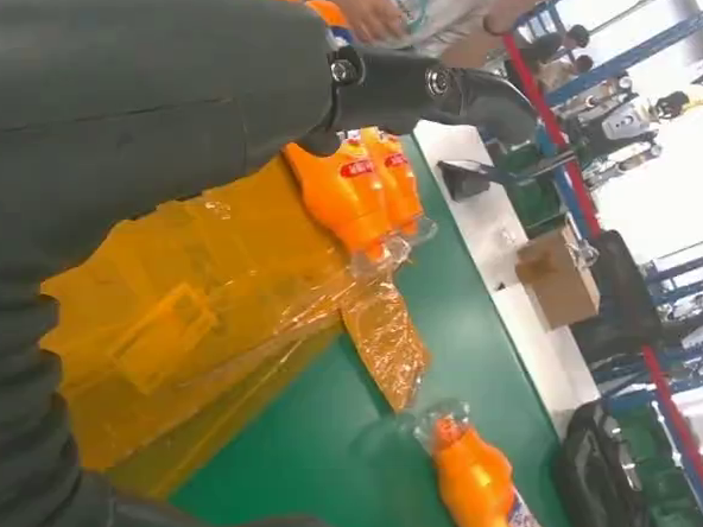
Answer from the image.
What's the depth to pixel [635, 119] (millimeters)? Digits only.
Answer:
3290
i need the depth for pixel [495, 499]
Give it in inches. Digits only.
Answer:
18
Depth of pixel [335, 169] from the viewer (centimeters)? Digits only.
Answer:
46
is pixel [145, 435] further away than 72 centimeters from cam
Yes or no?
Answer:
No.
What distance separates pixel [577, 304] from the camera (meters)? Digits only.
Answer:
1.11
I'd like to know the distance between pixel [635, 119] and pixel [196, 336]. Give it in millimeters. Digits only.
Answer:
3750
